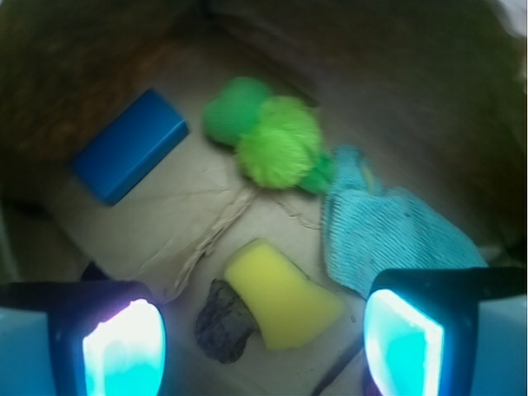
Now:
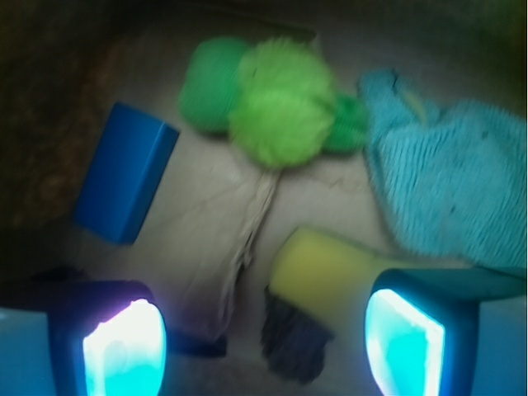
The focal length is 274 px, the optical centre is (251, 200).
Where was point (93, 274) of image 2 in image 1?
[63, 221]
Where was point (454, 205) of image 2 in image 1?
[374, 258]
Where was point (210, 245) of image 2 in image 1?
[181, 230]
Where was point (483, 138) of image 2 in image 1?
[406, 216]
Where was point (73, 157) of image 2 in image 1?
[91, 115]
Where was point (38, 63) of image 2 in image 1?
[106, 31]
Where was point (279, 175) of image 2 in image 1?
[257, 193]
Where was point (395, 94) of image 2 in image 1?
[357, 166]
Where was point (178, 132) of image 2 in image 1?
[189, 131]
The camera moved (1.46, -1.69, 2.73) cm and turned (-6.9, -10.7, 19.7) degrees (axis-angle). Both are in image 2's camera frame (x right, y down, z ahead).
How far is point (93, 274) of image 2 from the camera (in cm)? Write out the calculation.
Match in image 1: (63, 221)
Lens distortion: too large to triangulate
Estimated depth ≈ 14.6 cm
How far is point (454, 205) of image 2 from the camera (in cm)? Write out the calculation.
Match in image 1: (374, 258)
Lens distortion: too large to triangulate
Estimated depth ≈ 11.1 cm
